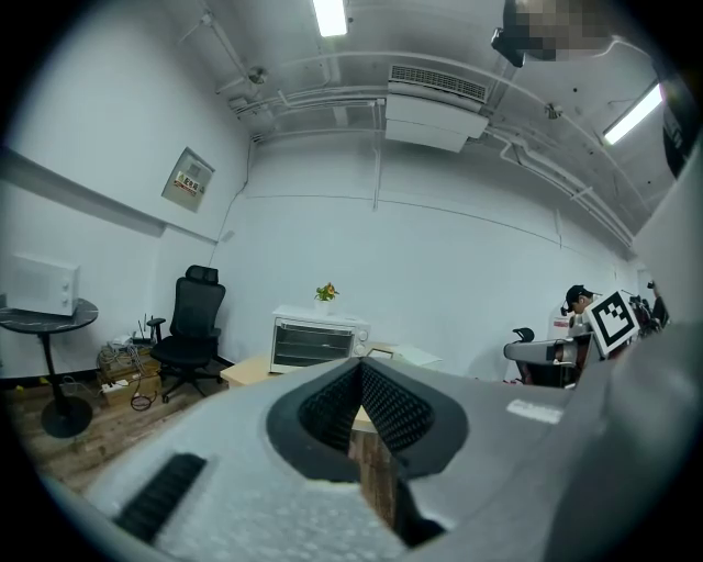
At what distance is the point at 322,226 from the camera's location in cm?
162.6

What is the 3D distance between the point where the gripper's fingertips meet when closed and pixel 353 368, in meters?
0.014

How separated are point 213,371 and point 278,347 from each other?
5.540 ft

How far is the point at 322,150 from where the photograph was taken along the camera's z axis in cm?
173.3

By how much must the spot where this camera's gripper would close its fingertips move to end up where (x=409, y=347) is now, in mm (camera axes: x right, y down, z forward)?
(388, 454, 1027)

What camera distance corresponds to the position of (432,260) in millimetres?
1480

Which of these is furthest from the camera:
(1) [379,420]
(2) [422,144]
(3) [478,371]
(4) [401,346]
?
(2) [422,144]

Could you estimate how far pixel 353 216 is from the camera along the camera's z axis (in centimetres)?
160.4

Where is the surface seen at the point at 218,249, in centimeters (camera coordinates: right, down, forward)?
(-166.6, -35.2, 166.3)

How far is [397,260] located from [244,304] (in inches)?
66.66

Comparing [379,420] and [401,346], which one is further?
[401,346]

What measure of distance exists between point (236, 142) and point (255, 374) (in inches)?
98.98

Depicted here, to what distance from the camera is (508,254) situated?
1.401 meters

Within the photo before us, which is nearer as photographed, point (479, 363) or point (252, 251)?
point (479, 363)

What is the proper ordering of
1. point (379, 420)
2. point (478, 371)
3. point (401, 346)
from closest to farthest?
1. point (379, 420)
2. point (401, 346)
3. point (478, 371)

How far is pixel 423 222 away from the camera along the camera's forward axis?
152.5 centimetres

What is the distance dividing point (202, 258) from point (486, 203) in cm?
323.6

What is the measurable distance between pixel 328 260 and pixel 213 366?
6.234ft

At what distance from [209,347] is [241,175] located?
2.048 meters

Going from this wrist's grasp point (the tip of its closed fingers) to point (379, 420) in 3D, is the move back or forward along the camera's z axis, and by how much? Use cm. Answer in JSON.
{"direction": "back", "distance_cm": 2.4}

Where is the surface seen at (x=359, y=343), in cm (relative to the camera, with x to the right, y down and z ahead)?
(1.9, 28.3, 69.8)

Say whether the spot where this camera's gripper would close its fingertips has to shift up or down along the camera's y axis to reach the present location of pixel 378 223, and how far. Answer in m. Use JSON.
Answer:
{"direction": "up", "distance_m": 0.597}

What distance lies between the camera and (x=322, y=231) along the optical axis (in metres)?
1.620

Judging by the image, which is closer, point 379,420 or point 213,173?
point 379,420

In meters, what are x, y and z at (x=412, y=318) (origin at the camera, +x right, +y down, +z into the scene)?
(0.522, 0.369, 1.450)

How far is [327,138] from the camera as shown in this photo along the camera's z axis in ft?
5.710

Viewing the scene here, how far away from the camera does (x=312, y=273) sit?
62.30 inches
